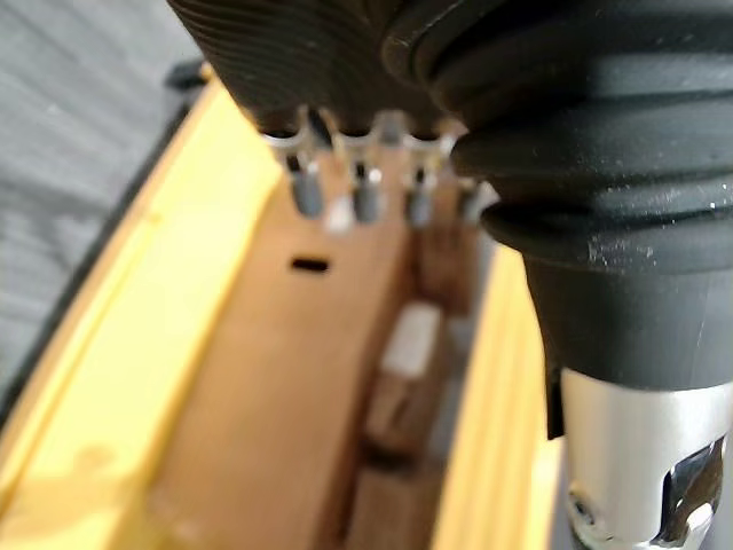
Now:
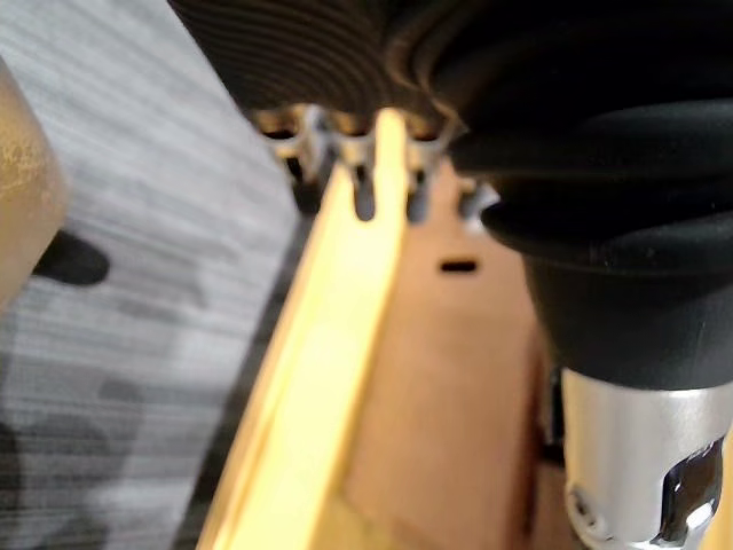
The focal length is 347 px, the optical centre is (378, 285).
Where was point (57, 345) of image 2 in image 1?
out of view
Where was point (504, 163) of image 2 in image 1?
on the gripper
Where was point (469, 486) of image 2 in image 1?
[286, 496]
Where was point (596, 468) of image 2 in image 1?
on the gripper
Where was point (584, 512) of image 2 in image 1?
on the gripper
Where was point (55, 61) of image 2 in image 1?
out of view
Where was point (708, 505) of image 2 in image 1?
on the gripper
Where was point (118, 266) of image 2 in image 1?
out of view
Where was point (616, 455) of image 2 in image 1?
on the gripper
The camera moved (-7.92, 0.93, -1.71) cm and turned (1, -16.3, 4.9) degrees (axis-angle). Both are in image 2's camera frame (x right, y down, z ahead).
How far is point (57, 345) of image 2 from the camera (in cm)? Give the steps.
In image 1: out of view, so can't triangulate
Depth by eye: about 49.7 cm
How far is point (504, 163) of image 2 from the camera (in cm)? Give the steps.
In image 1: it moves with the camera, so can't triangulate
Depth by eye: about 5.8 cm
